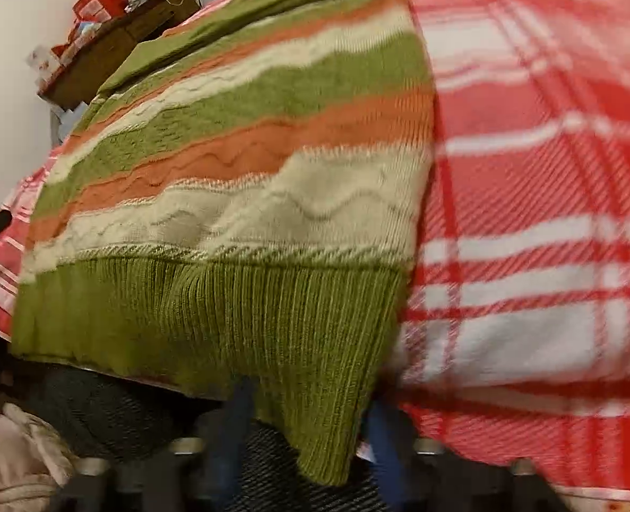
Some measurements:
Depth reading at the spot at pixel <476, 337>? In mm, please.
72 millimetres or so.
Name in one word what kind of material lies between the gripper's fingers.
Fabric
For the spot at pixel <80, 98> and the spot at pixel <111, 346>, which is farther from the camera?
I think the spot at pixel <80, 98>.
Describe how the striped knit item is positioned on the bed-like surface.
Spread out, hanging over the edge
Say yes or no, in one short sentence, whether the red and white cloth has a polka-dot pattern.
No, it has a plaid pattern.
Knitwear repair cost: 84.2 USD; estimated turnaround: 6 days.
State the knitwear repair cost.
84.2 USD
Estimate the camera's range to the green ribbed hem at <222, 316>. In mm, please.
95 millimetres from the camera.
